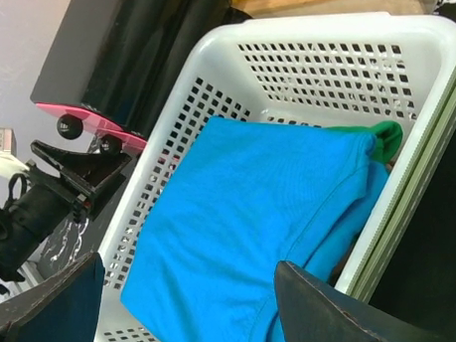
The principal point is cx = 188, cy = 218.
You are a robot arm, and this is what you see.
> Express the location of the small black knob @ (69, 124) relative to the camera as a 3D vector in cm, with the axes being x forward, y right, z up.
[44.7, -13.8, 10.7]
